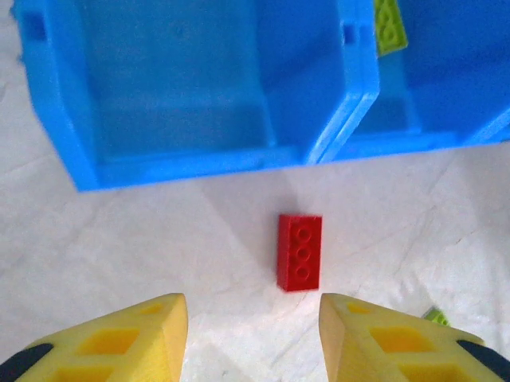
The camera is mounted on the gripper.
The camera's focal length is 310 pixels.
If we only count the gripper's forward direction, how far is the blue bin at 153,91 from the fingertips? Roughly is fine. Still 0.18 metres.
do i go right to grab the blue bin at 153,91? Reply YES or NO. NO.
